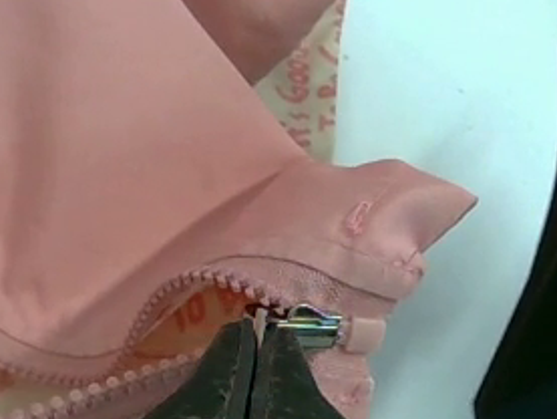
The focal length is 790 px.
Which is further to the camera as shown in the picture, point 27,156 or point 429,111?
point 429,111

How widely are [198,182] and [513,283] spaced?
222 millimetres

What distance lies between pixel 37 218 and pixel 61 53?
4.9cm

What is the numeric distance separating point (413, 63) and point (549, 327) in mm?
218

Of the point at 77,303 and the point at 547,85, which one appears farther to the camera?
the point at 547,85

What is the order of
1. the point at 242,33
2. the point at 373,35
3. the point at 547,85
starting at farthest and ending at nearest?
the point at 547,85 > the point at 373,35 > the point at 242,33

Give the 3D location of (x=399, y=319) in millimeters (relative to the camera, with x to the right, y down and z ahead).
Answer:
(55, 50, 355)

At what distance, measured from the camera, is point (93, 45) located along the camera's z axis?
0.238 m

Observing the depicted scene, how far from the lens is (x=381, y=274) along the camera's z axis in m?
0.172

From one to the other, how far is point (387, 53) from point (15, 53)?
0.202 metres

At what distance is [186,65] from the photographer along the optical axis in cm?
25.3

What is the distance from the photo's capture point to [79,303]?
0.226m

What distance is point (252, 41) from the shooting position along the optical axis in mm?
290

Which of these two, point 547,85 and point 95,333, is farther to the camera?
point 547,85

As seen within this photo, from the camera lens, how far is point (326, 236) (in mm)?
175

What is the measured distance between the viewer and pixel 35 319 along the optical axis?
8.75 inches

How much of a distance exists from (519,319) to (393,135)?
7.32 inches

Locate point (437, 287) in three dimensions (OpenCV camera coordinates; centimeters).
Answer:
(7.6, 3.7, 37.4)

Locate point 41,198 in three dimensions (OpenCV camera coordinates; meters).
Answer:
(-0.069, -0.003, 0.232)

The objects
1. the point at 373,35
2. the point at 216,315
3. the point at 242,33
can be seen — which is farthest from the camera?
the point at 373,35

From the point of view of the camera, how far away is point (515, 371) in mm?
196

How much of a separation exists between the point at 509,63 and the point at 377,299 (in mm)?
307

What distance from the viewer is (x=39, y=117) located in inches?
9.18
